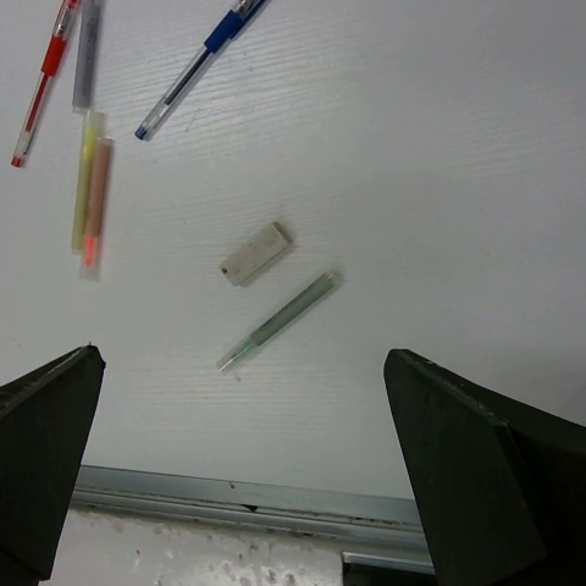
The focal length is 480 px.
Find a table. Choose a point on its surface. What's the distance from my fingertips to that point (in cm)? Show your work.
Where the fingertips would meet: pixel (240, 358), depth ≈ 14.9 cm
Table: pixel (463, 183), depth ≈ 29.8 cm
Ahead = object depth − fingertip depth = 29.8 − 14.9 = 14.9 cm
Right of the fingertips ≈ 13.9 cm
Down from the fingertips ≈ -8.8 cm
Distance = √(ahead² + right² + down²) = √(14.9² + 13.9² + (-8.8)²) = 22.2 cm
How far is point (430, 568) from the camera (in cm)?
35.8
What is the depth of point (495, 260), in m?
0.30
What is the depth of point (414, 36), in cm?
29.2
